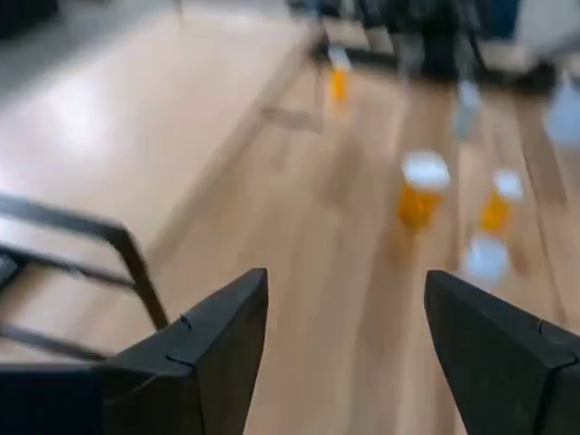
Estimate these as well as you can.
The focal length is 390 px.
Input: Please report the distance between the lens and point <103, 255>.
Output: Point <103, 255> sits about 214 mm away.
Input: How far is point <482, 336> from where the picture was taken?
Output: Close to 74 mm.
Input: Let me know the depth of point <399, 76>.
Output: Somewhere near 685 mm.
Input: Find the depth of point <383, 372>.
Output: Point <383, 372> sits about 314 mm away.
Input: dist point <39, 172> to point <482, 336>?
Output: About 283 mm apart.
